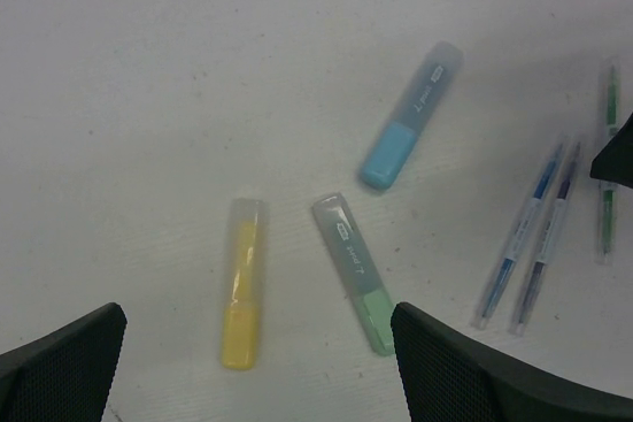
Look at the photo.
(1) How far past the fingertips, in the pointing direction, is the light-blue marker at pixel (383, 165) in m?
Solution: 0.173
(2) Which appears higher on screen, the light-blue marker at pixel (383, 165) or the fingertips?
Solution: the light-blue marker at pixel (383, 165)
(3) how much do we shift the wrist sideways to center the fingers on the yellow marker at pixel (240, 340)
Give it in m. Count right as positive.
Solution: -0.016
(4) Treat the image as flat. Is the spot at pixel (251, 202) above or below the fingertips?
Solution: above
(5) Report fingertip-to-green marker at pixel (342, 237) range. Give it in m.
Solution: 0.181
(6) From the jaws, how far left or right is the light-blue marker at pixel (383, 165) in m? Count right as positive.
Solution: +0.082
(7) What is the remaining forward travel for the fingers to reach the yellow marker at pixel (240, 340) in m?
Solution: 0.081
